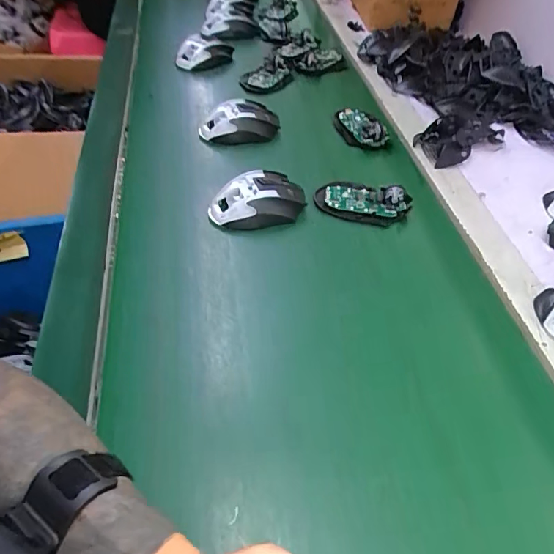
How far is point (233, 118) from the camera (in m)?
0.65
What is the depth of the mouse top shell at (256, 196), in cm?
55.2
